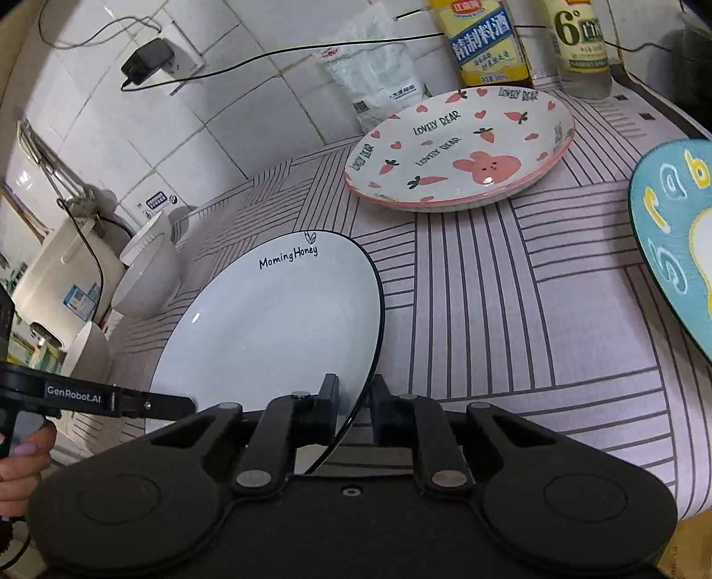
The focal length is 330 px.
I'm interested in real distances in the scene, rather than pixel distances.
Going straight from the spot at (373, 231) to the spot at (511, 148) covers 0.133m.
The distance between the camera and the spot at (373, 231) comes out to 0.252m.
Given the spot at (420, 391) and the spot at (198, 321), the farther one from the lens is the spot at (198, 321).
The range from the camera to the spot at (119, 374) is 0.353m.
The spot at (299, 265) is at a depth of 0.225m.
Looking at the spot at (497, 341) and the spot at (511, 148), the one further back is the spot at (511, 148).
